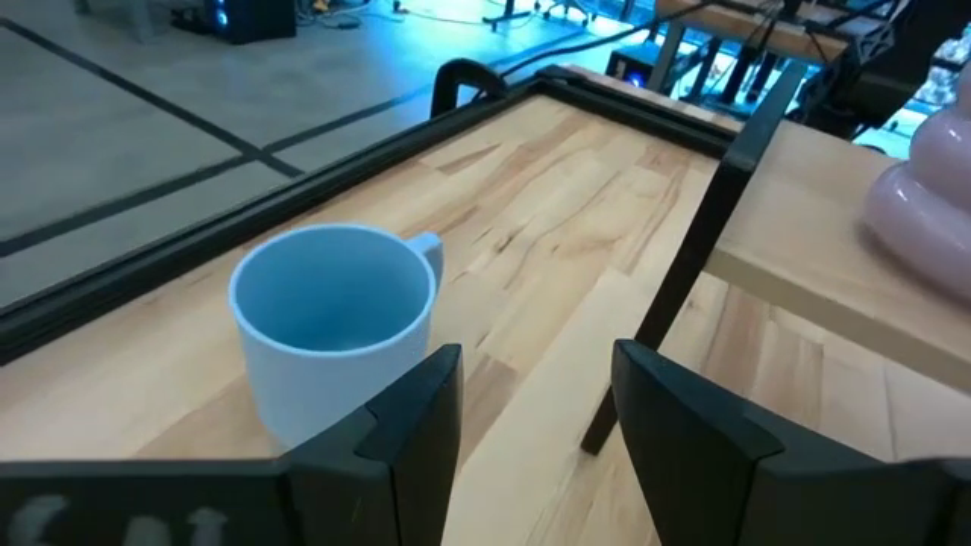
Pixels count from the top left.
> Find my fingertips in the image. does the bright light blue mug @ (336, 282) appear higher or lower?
Higher.
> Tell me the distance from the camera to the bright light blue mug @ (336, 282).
About 26.1cm.
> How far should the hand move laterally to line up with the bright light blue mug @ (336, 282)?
Left by 9.3cm.
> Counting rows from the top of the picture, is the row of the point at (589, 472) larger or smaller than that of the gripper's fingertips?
Larger.
